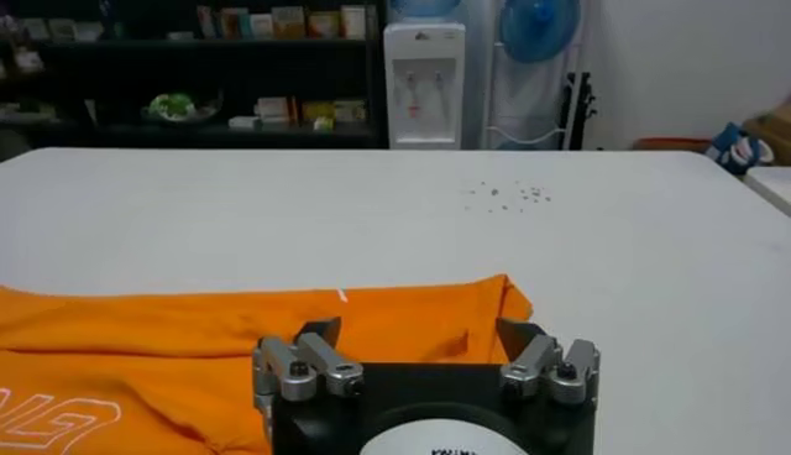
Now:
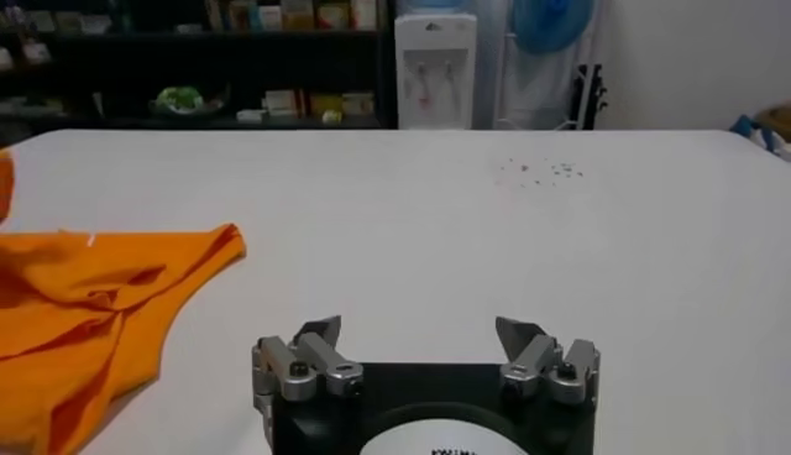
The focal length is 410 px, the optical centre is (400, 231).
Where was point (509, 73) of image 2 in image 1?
[499, 81]
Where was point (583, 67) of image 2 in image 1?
[572, 75]
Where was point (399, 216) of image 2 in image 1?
[367, 242]
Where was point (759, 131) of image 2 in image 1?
[746, 139]
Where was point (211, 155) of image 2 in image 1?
[192, 175]
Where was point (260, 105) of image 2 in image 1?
[252, 112]
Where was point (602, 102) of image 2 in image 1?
[591, 109]
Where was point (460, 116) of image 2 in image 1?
[450, 124]
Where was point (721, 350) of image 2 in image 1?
[657, 384]
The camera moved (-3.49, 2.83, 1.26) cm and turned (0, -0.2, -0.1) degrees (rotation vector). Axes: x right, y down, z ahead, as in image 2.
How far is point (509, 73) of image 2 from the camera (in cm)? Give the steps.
Match in image 1: (499, 81)
Lens distortion: small
Corrected for the turn = (499, 81) rotated by (0, 0.2, 0.1) degrees = (501, 81)
Disparity in x = 501 − 509 = -8 px, too small to triangulate
Depth ≈ 181.5 cm
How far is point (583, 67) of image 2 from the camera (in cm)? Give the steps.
Match in image 1: (572, 75)
Lens distortion: small
Corrected for the turn = (572, 75) rotated by (0, 0.2, 0.1) degrees = (574, 75)
Disparity in x = 574 − 583 = -9 px, too small to triangulate
Depth ≈ 166.2 cm
